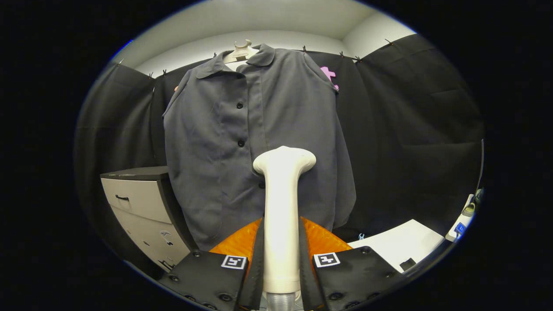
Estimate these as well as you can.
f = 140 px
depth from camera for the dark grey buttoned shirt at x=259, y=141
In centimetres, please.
29.8cm.

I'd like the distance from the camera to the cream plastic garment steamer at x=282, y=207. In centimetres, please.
11.9cm.

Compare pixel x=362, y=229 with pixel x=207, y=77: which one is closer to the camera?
Pixel x=207, y=77.

